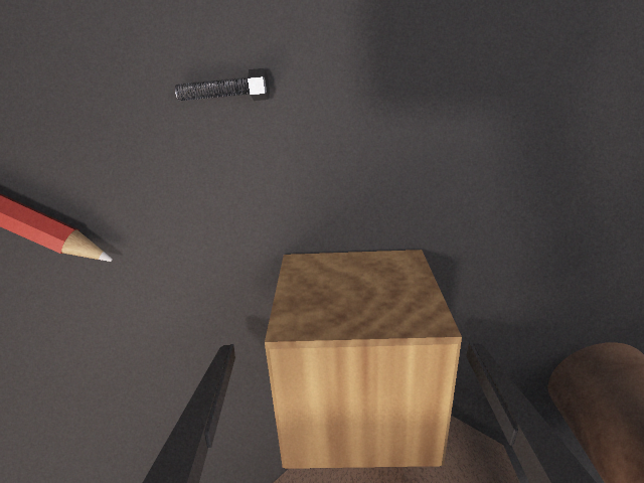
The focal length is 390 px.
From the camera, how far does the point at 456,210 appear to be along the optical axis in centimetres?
11.3

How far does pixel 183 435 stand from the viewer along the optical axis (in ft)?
0.285

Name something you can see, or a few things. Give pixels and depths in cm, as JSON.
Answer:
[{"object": "bolt", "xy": [227, 88], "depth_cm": 9.5}, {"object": "cube", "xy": [361, 360], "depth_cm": 8.4}]

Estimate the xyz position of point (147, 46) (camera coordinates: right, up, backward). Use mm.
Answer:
(-43, 47, -95)

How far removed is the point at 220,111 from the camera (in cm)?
10.2

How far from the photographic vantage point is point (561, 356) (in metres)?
0.137

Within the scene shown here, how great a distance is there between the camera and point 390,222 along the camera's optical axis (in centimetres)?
11.5

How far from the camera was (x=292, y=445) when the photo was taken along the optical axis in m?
0.097

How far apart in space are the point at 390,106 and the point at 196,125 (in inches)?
2.01

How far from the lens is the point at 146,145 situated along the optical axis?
106 millimetres

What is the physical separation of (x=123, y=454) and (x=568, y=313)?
18.0 centimetres

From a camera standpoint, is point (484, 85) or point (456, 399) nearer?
point (484, 85)

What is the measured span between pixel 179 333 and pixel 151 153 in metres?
0.062

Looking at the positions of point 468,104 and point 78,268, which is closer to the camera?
point 468,104

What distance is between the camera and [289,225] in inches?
4.57

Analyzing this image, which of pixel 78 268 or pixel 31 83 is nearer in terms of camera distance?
pixel 31 83

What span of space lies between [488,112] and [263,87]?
58 mm

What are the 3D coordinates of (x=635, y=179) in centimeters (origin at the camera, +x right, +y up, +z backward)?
(8.7, 1.7, -10.8)
